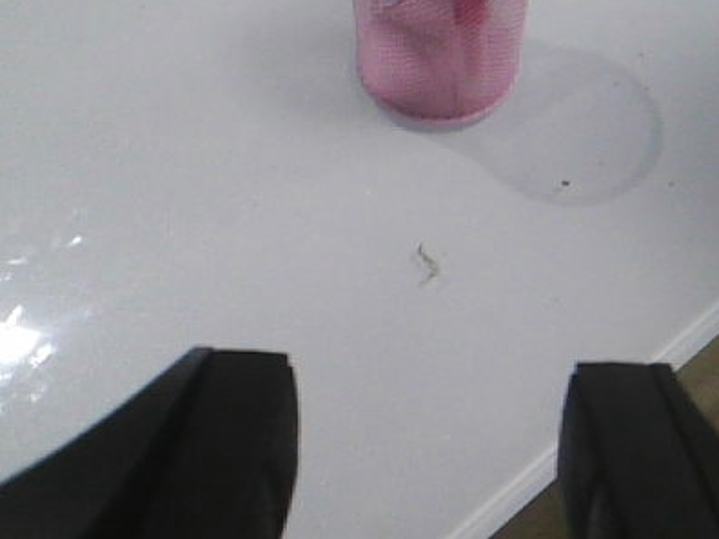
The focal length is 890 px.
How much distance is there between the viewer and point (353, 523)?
342 millimetres

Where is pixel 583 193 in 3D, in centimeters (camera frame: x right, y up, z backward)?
(10.2, 3.5, -39.8)

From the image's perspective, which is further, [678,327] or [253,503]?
[678,327]

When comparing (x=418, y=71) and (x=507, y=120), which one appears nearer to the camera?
(x=418, y=71)

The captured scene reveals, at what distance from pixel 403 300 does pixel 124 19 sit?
21.1 centimetres

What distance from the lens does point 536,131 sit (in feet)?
1.36

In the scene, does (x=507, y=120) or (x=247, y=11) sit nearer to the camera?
(x=507, y=120)

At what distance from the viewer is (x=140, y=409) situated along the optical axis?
0.10 m

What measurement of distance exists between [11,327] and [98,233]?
0.05 m

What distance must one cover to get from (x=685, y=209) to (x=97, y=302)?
259mm

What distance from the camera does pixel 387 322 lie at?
1.234 feet

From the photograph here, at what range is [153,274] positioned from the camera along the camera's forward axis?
393 mm

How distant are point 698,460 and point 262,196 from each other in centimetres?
32.8

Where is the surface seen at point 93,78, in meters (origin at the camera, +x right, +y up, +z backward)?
(-0.128, 0.093, -0.441)

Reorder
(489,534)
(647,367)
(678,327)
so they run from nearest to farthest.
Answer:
(647,367) < (489,534) < (678,327)

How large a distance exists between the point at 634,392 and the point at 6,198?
0.36 meters

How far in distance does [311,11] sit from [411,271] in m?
0.16

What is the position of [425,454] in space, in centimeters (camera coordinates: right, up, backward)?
(2.6, -7.2, -35.1)

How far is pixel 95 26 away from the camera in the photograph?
0.46 m

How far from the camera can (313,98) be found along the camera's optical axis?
16.89 inches

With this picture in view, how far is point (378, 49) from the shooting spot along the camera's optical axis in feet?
1.28

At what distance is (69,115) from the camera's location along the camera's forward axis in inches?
17.02

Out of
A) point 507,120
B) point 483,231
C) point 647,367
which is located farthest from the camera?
point 507,120
